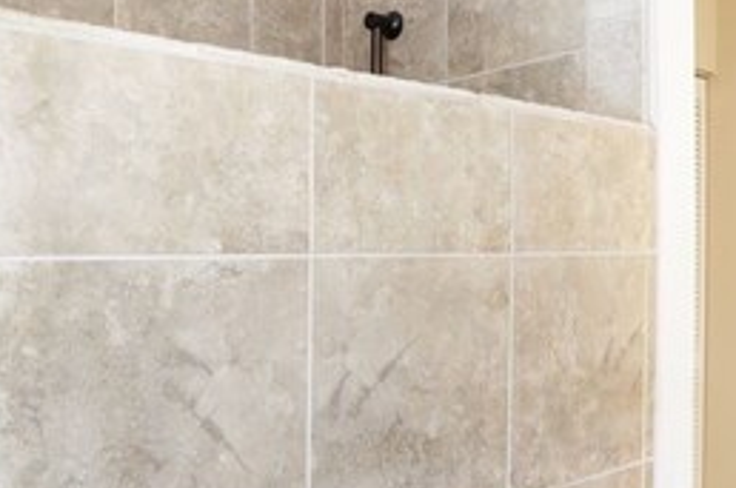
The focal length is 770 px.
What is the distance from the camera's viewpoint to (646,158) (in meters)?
1.42

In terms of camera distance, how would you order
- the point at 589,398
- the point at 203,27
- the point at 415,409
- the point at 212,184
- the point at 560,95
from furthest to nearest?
the point at 203,27
the point at 560,95
the point at 589,398
the point at 415,409
the point at 212,184

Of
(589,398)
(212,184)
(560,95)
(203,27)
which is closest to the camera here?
(212,184)

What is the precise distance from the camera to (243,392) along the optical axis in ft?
2.77

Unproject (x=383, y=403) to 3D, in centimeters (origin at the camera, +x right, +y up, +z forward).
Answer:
(2, -21, 100)

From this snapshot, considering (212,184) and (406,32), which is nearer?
(212,184)

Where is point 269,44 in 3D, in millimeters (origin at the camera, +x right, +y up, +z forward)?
(-270, 527, 2032)

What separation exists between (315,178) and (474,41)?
94 centimetres

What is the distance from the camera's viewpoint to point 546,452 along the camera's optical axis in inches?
48.4

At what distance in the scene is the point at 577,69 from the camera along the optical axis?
1.53 metres

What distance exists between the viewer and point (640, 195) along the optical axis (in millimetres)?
1412

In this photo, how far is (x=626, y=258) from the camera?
54.4 inches

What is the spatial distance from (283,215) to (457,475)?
475 millimetres

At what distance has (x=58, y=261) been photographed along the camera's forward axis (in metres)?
0.69

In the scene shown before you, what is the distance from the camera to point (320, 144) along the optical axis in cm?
91

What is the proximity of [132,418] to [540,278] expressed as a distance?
2.27ft

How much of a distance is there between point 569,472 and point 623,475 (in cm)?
17

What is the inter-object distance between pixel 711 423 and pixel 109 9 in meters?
2.91

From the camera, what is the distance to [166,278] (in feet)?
2.55

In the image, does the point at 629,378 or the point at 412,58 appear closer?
the point at 629,378

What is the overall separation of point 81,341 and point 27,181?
6.2 inches

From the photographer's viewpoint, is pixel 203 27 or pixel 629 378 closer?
pixel 629 378

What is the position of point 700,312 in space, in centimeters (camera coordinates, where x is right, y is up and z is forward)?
(139, -29, 335)
